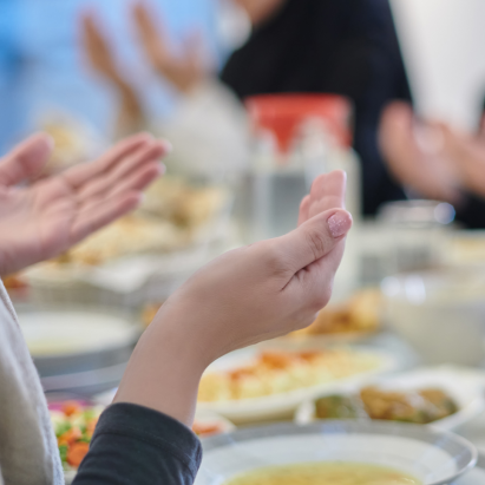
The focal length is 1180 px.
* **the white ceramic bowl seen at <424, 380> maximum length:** 7.0 in.
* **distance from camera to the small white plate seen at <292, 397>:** 43.8 in.
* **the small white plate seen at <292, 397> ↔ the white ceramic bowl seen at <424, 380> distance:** 5.4 in.
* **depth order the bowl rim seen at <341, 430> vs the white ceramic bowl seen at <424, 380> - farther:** The white ceramic bowl.
